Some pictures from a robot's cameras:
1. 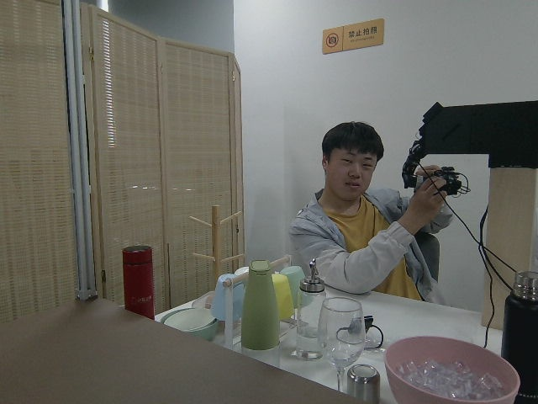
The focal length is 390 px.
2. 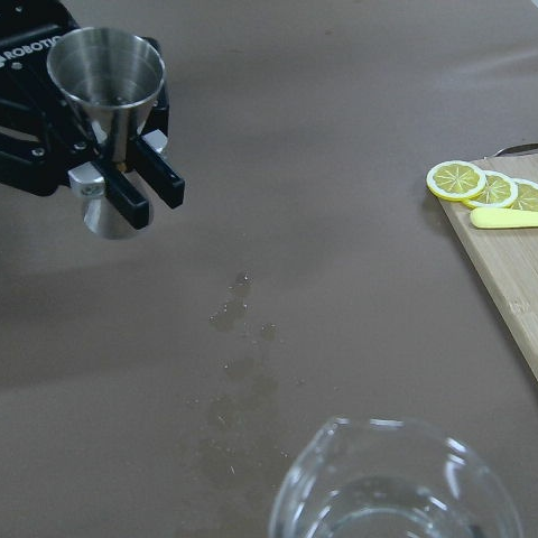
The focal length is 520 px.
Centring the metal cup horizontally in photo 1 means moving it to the left.
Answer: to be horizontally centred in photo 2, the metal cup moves right.
